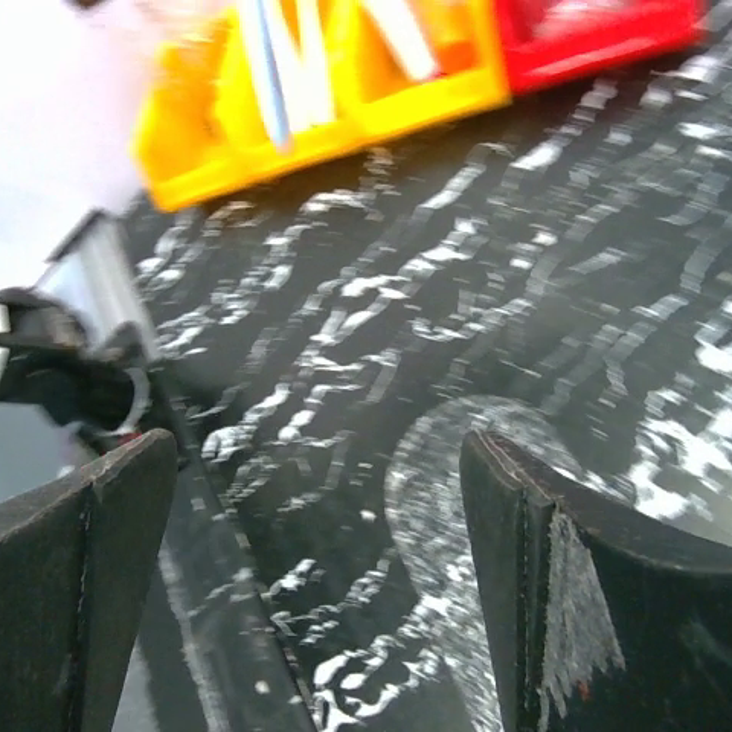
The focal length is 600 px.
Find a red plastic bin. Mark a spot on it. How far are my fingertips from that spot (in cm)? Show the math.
Where the fingertips would meet: at (317, 439), depth: about 14.9 cm
Red plastic bin: at (642, 29), depth: about 36.9 cm
Ahead = object depth - fingertip depth = 36.9 - 14.9 = 22.0 cm
Right of the fingertips: about 19.0 cm
Down from the fingertips: about -22.9 cm
Distance = sqrt(ahead^2 + right^2 + down^2) = sqrt(22.0^2 + 19.0^2 + (-22.9)^2) = 37.0 cm
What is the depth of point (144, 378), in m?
0.556
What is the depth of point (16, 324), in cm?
44.8
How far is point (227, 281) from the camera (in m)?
0.560
